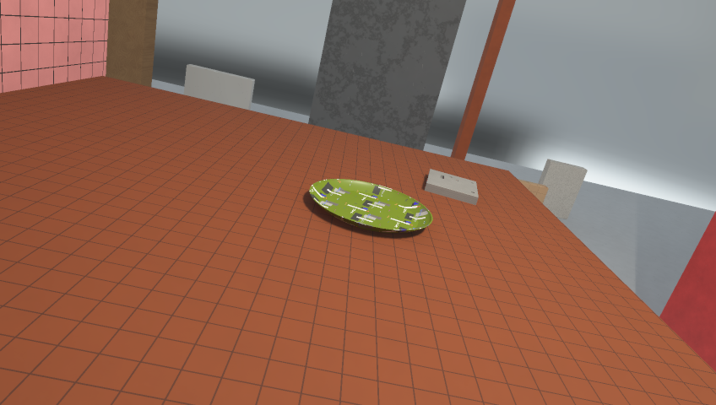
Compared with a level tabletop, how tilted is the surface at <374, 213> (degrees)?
Approx. 0°.
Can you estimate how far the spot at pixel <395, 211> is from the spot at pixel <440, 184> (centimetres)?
Approx. 16.1 cm.
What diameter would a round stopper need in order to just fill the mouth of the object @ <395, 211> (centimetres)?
Approx. 15.3 cm.
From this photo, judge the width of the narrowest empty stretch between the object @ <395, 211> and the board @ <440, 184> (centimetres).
Approx. 9.4 cm.
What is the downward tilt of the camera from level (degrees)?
Approx. 20°.
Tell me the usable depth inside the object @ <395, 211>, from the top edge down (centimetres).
Approx. 1.0 cm.
